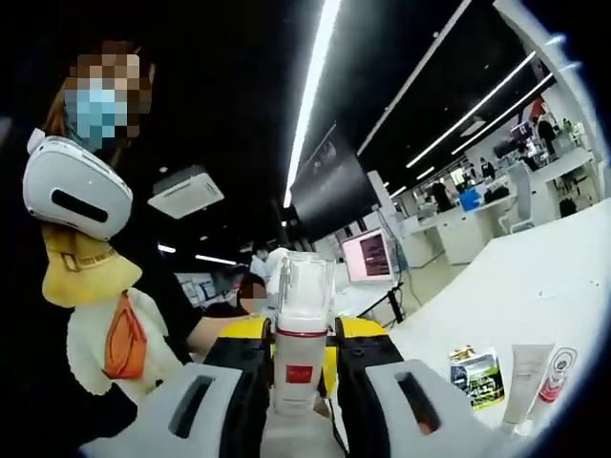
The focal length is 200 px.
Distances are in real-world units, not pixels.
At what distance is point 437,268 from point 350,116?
2.842 meters

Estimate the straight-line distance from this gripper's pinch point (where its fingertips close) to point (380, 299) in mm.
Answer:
653

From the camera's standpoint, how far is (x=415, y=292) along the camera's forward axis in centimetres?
247.7

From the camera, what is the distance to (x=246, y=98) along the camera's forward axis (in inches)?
71.43

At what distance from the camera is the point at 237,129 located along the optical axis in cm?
219.9

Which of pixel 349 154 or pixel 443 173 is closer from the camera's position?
pixel 349 154

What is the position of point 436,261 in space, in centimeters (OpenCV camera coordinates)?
(250.1, 59.5, 314.5)

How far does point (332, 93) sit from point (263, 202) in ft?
9.033

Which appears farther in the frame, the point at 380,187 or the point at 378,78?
the point at 380,187

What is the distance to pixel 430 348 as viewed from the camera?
40.2cm

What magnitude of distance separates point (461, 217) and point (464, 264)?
0.738 meters

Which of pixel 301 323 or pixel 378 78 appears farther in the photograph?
pixel 378 78

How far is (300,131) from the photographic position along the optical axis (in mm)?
2271

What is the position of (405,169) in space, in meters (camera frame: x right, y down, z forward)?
(2.716, -1.606, 4.699)

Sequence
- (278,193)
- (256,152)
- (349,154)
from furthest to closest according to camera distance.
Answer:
(278,193) > (256,152) > (349,154)

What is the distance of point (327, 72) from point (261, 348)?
2.549 meters

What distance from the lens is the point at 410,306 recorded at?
84.33 inches

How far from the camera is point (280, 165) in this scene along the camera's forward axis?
332.1 centimetres

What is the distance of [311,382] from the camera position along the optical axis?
97 millimetres

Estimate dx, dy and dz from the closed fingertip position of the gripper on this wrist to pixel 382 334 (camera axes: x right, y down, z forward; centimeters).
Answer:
(2.8, -0.4, -4.3)

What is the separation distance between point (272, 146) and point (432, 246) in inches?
133.96

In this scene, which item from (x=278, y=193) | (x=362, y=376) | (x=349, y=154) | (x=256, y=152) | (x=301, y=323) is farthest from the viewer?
(x=278, y=193)

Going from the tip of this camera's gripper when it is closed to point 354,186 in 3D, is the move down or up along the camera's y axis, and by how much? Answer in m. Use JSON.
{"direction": "up", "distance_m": 0.211}

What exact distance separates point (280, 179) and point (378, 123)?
2.092 m

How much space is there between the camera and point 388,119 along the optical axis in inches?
119.13

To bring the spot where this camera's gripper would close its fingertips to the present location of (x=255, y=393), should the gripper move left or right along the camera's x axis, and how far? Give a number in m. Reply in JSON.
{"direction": "left", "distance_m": 0.027}

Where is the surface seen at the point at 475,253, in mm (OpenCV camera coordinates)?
(2329, 313, 1964)
